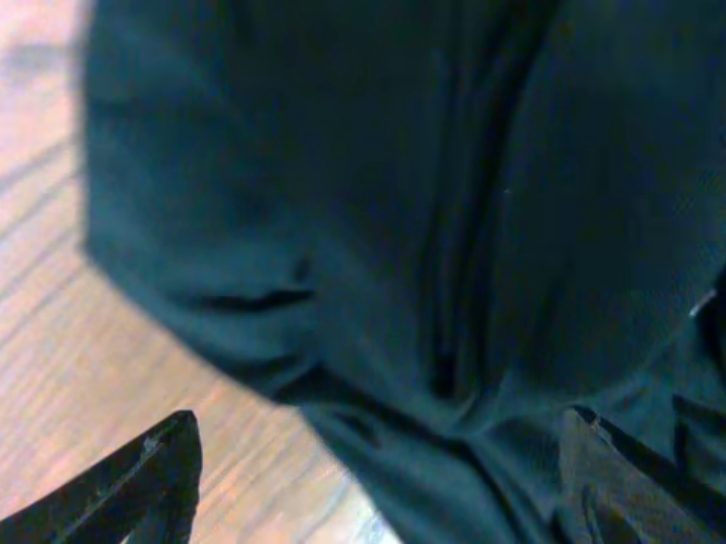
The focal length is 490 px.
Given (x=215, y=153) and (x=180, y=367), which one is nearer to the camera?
(x=215, y=153)

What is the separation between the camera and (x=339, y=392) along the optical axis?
6.39 inches

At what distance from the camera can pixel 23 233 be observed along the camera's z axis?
21.5 cm

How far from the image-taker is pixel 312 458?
0.629 ft

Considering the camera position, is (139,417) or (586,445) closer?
(586,445)

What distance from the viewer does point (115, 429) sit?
0.21m

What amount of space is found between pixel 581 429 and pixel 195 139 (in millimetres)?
122

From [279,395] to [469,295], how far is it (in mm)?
78

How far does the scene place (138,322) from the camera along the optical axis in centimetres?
20.5

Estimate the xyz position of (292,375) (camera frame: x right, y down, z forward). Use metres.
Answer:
(-0.024, 0.035, 0.168)

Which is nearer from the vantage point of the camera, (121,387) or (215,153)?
(215,153)

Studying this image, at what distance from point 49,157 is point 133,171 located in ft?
0.29

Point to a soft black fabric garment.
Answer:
[504,197]

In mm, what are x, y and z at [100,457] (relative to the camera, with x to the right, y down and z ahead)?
(-115, 81, 217)

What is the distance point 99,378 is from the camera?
0.698ft

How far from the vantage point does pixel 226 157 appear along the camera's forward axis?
0.467 ft

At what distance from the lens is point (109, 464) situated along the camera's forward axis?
2.82 inches

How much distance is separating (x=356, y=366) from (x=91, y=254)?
0.10 meters
